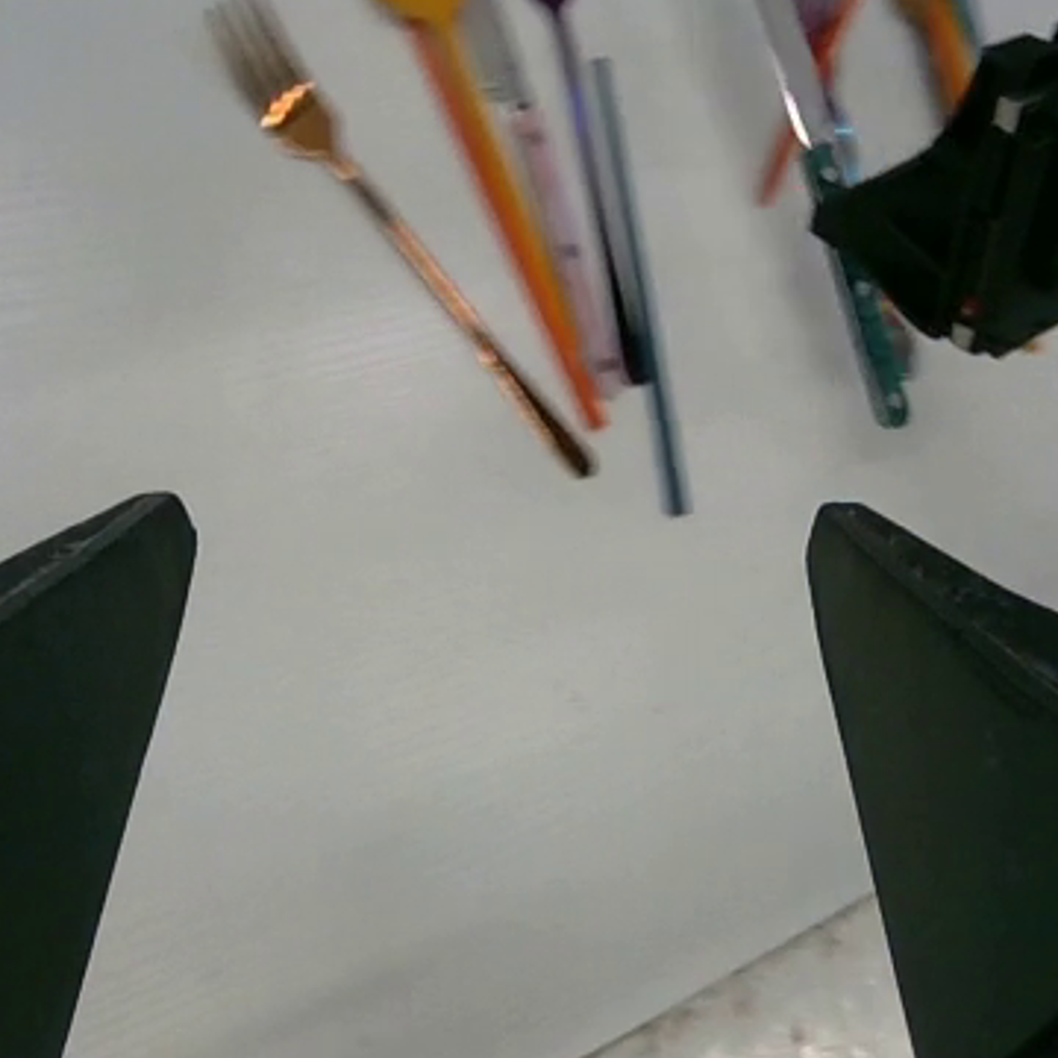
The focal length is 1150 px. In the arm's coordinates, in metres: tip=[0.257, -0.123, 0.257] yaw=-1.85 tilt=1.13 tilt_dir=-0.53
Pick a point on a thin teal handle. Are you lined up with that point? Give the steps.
Thin teal handle: at (883, 371)
Spot straight below the gripper: (168, 570)
Error right in the image ≈ 0.289 m
Error up in the image ≈ 0.090 m
Image right, in the arm's axes = (cos(yaw), sin(yaw)) = (cos(-1.85), sin(-1.85)) = (-0.276, -0.961)
Image up, in the arm's axes = (-sin(yaw), cos(yaw)) = (0.961, -0.276)
Move = error right * image right + error up * image up = 0.289 * (-0.276, -0.961) + 0.090 * (0.961, -0.276) = (0.007, -0.303) m
Target = tip + move = (0.257, -0.123) + (0.007, -0.303) = (0.264, -0.426) m
Length of the move = sqrt(0.007^2 + (-0.303)^2) = 0.303 m
Lined up (within 0.02 m)? 0.303 >= 0.02, so no
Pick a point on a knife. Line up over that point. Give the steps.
Knife: at (483, 27)
Spot straight below the gripper: (168, 570)
Error right in the image ≈ 0.103 m
Error up in the image ≈ 0.210 m
Image right, in the arm's axes = (cos(yaw), sin(yaw)) = (cos(-1.85), sin(-1.85)) = (-0.276, -0.961)
Image up, in the arm's axes = (-sin(yaw), cos(yaw)) = (0.961, -0.276)
Move = error right * image right + error up * image up = 0.103 * (-0.276, -0.961) + 0.210 * (0.961, -0.276) = (0.173, -0.157) m
Target = tip + move = (0.257, -0.123) + (0.173, -0.157) = (0.430, -0.280) m
Length of the move = sqrt(0.173^2 + (-0.157)^2) = 0.234 m
Already lined up (within 0.02 m)? 0.234 >= 0.02, so no
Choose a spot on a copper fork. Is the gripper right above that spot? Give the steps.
Copper fork: at (268, 72)
Spot straight below the gripper: (168, 570)
Error right in the image ≈ 0.021 m
Error up in the image ≈ 0.173 m
Image right, in the arm's axes = (cos(yaw), sin(yaw)) = (cos(-1.85), sin(-1.85)) = (-0.276, -0.961)
Image up, in the arm's axes = (-sin(yaw), cos(yaw)) = (0.961, -0.276)
Move = error right * image right + error up * image up = 0.021 * (-0.276, -0.961) + 0.173 * (0.961, -0.276) = (0.160, -0.068) m
Target = tip + move = (0.257, -0.123) + (0.160, -0.068) = (0.417, -0.191) m
Length of the move = sqrt(0.160^2 + (-0.068)^2) = 0.174 m
Lined up (within 0.02 m)? 0.174 >= 0.02, so no
